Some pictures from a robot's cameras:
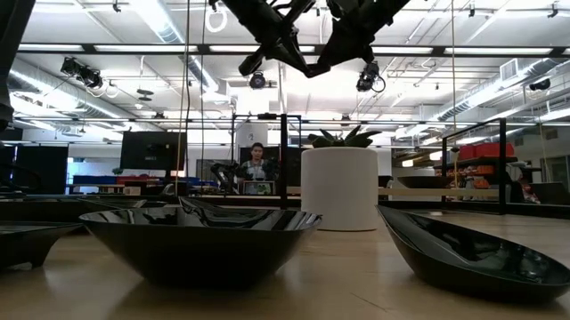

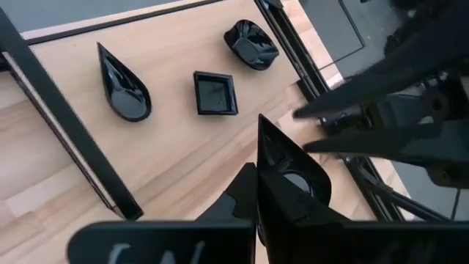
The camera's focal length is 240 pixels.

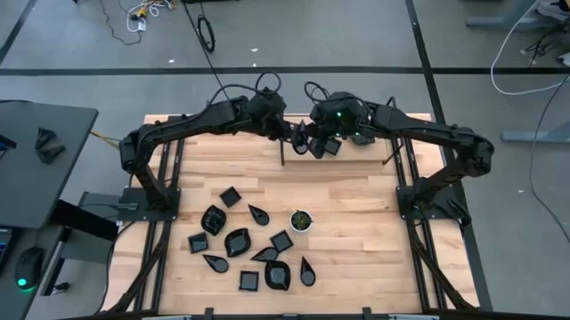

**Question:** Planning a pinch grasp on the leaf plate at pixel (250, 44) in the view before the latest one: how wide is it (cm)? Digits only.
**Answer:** 9.0

